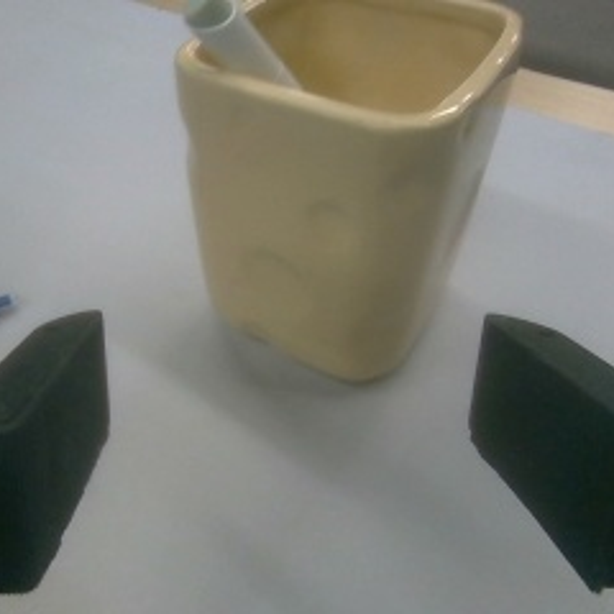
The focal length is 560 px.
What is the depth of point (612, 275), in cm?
24.5
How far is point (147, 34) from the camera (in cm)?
43.0
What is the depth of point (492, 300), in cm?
23.8
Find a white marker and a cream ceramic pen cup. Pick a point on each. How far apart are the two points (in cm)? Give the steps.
White marker: pixel (241, 39), depth ≈ 14.0 cm
Cream ceramic pen cup: pixel (351, 180), depth ≈ 14.0 cm
Offset in the image plane ≈ 4.5 cm
Depth offset = 14.0 − 14.0 = 0.0 cm
Straight-line distance = √(offset in the image plane² + depth offset²) = √(4.5² + 0.0²) = 4.5 cm
